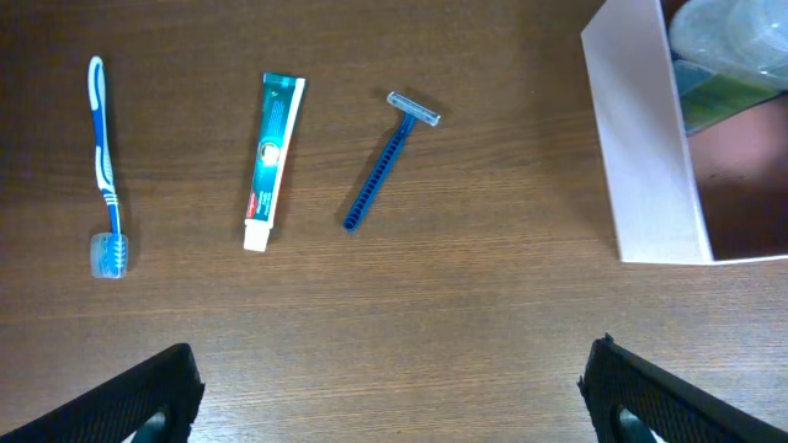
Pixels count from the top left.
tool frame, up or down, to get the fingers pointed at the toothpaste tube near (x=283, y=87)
Up.
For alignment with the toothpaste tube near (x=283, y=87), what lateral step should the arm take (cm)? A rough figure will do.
9cm left.
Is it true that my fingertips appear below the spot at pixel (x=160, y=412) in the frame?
No.
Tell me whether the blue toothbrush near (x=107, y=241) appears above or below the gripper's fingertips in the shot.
Above.
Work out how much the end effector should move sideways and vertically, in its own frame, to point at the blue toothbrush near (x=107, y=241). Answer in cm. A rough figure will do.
23cm left, 8cm down.
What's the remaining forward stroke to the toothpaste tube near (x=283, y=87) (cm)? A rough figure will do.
27cm.
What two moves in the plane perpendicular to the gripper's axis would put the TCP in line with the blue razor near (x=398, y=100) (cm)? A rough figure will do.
0cm right, 2cm up.
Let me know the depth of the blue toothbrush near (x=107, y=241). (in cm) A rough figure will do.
32cm.
